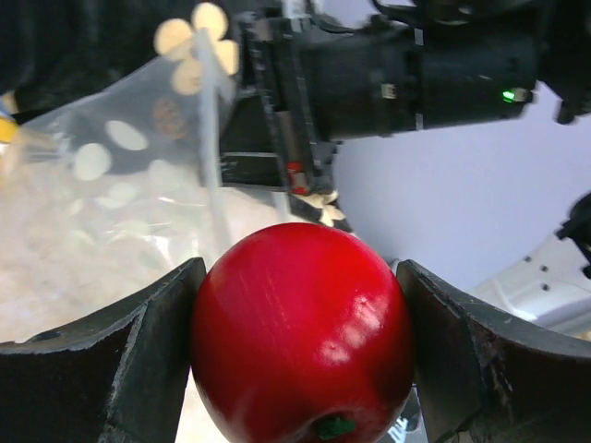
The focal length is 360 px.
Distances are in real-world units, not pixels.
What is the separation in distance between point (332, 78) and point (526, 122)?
0.59 metres

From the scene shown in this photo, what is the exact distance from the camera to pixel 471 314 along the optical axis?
0.09 meters

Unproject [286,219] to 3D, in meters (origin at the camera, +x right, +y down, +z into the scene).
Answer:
(-0.024, -0.005, 0.652)

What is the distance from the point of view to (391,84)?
0.584 feet

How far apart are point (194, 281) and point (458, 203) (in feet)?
2.29

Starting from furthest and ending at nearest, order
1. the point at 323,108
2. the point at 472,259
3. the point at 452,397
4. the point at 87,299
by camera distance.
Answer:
the point at 472,259 > the point at 87,299 > the point at 323,108 > the point at 452,397

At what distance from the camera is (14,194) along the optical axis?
14.68 inches

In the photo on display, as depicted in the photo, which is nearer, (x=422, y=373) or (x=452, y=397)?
(x=452, y=397)

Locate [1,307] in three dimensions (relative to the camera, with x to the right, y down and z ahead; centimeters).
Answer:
(-26.2, 7.5, 31.3)

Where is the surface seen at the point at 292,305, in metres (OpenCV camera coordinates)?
(-0.002, 0.023, 0.099)

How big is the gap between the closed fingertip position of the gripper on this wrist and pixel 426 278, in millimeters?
50

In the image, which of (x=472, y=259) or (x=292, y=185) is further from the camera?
(x=472, y=259)

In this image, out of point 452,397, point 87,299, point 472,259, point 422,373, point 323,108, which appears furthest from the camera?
point 472,259

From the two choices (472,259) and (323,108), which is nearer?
(323,108)

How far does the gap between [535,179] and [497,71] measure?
597 millimetres

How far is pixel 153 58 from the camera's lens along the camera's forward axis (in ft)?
1.32

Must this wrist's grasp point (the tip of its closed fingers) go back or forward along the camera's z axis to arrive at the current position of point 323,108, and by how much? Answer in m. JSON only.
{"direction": "forward", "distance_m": 0.044}

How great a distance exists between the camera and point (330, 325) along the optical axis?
0.10m

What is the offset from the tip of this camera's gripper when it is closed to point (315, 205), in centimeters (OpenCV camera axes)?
(2.8, -5.1, 53.9)

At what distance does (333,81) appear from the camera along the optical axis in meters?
0.19

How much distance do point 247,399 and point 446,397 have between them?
5.4 cm

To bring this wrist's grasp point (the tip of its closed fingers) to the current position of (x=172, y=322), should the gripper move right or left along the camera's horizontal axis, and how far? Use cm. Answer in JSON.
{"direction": "left", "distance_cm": 4.0}

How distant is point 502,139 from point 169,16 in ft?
1.90

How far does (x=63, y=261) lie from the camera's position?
14.44 inches

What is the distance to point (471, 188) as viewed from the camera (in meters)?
0.71

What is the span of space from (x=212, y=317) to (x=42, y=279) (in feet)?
1.08

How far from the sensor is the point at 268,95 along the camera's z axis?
195 millimetres
